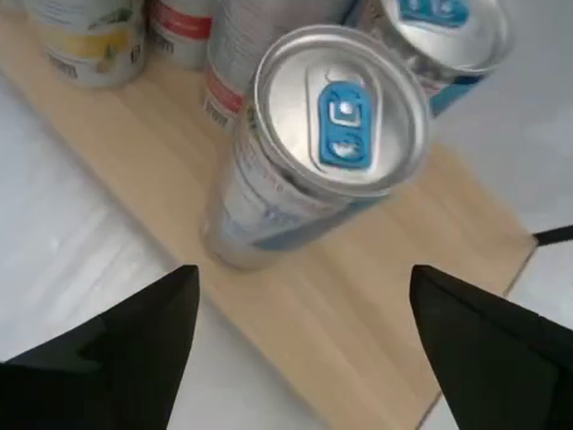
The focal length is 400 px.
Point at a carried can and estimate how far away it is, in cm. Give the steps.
Location: (87, 16)
Edges: (40, 36), (145, 36)
Size in the image = 145 − 40 = 105 px
True size ≈ 5.0 cm
Distance from the camera = focal length × true size ÷ size in the image = 400 × 5.0 ÷ 105 = 19.0 cm
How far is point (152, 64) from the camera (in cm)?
24.3
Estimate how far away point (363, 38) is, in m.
0.114
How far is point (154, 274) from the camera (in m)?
0.253
